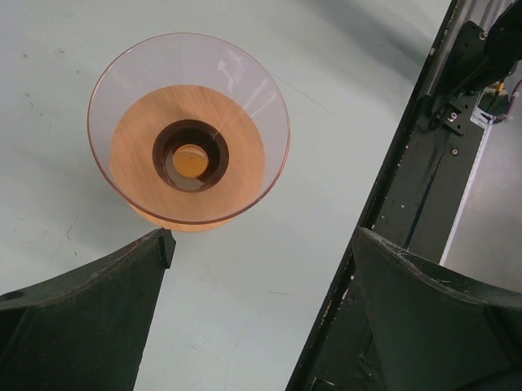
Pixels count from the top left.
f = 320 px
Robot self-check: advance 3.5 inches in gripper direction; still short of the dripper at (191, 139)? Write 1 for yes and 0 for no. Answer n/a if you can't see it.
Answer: 1
